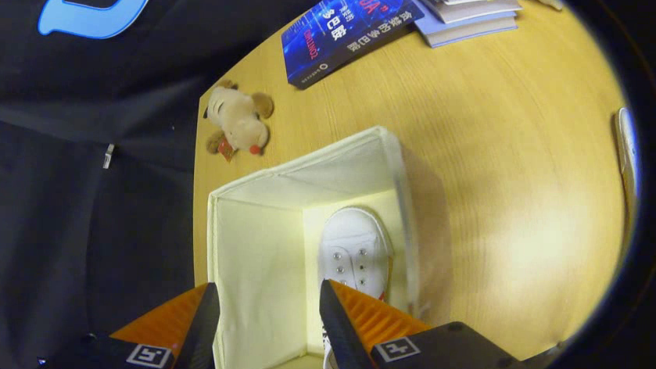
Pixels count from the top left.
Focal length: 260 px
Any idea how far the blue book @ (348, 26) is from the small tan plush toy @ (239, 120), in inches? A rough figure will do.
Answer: My estimate is 11 inches.
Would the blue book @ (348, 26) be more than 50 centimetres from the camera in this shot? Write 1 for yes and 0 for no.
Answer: 0
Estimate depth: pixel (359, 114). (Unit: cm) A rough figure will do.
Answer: Estimated at 36 centimetres.
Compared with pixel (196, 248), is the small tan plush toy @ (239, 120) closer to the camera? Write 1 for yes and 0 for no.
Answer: 1
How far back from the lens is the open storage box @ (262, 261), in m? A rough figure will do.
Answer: About 0.28 metres.
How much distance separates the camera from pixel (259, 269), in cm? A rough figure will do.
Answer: Approximately 28 centimetres.
